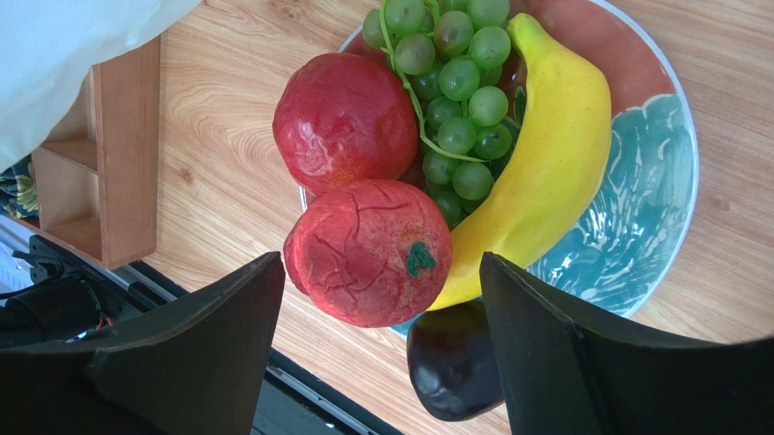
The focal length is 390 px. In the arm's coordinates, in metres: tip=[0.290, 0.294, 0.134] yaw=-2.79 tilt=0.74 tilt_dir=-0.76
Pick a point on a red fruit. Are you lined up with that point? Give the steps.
Red fruit: pixel (366, 249)
Going straight down, the gripper lands at: (380, 261)
Error right in the picture ≈ -0.001 m
Error up in the picture ≈ 0.007 m
Picture right, in the arm's axes = (cos(yaw), sin(yaw)) = (cos(-2.79), sin(-2.79)) = (-0.939, -0.344)
Picture up, in the arm's axes = (-sin(yaw), cos(yaw)) = (0.344, -0.939)
Move = error right × picture right + error up × picture up = -0.001 × (-0.939, -0.344) + 0.007 × (0.344, -0.939) = (0.003, -0.006) m
Target = tip + move = (0.290, 0.294) + (0.003, -0.006) = (0.293, 0.288) m
Distance to move = √(0.003² + (-0.006)²) = 0.007 m
Lined up (within 0.02 m)? 0.007 < 0.02, so yes
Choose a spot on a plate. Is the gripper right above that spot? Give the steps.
Plate: pixel (608, 261)
Going straight down, the gripper lands at: (380, 261)
Error right in the picture ≈ 0.092 m
Error up in the picture ≈ -0.022 m
Picture right, in the arm's axes = (cos(yaw), sin(yaw)) = (cos(-2.79), sin(-2.79)) = (-0.939, -0.344)
Picture up, in the arm's axes = (-sin(yaw), cos(yaw)) = (0.344, -0.939)
Move = error right × picture right + error up × picture up = 0.092 × (-0.939, -0.344) + (-0.022) × (0.344, -0.939) = (-0.094, -0.011) m
Target = tip + move = (0.290, 0.294) + (-0.094, -0.011) = (0.196, 0.283) m
Distance to move = √((-0.094)² + (-0.011)²) = 0.095 m
Lined up (within 0.02 m)? 0.095 ≥ 0.02, so no
